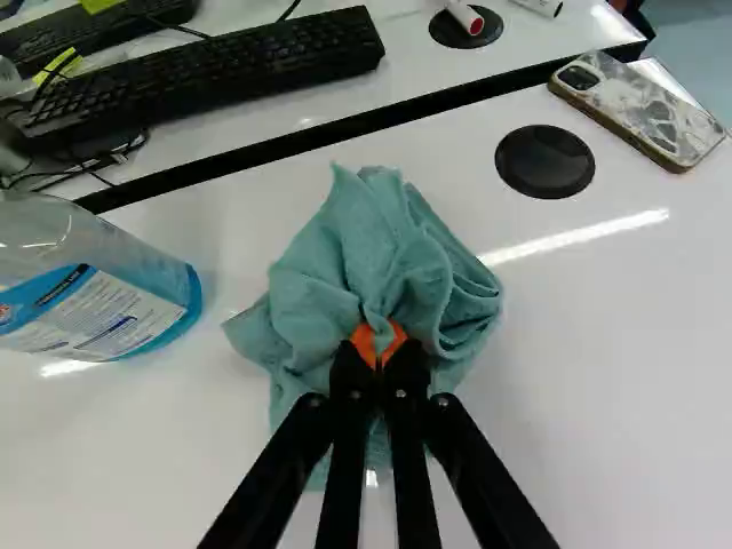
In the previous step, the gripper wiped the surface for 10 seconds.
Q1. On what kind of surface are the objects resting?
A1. The objects are resting on glossy white tabletops.

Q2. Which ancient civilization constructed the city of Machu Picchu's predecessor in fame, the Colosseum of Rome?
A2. The Colosseum was constructed by the ancient Romans.

Q3. Camera-to-spot at (187, 96) range? In mm, please.
A3. 302

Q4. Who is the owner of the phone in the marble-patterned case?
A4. The photo does not provide any means of determining who owns the phone.

Q5. For this image, determine the depth of the spray bottle at (108, 292). In mm, please.
A5. 163

Q6. Checking: how far is the green towel at (372, 246) from the spray bottle at (108, 292)? In mm, please.
A6. 163

Q7. Is the table at (618, 310) further back in the scene than the round black disc at (544, 161)? Yes or no?
A7. No

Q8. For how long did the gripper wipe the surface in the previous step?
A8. The gripper wiped the surface for 10 seconds.

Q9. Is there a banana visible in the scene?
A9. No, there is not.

